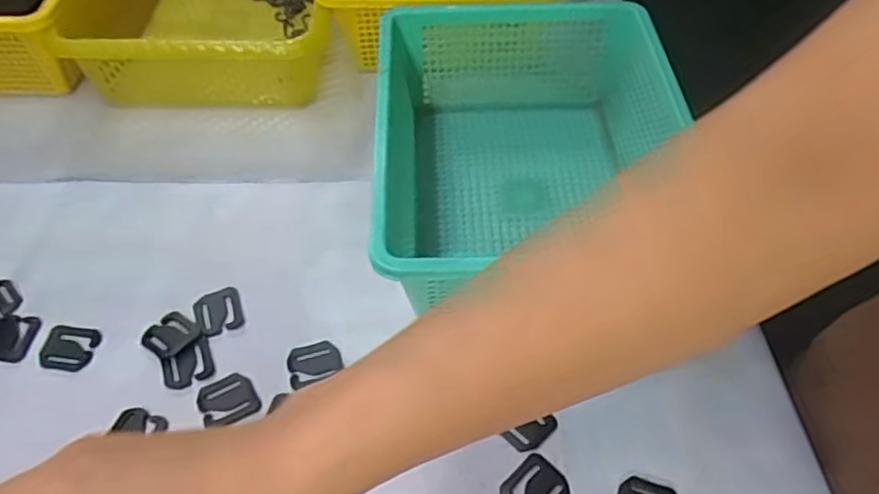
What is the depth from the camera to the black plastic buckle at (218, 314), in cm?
50.4
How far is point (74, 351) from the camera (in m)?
0.482
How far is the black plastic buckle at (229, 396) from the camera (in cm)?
46.2
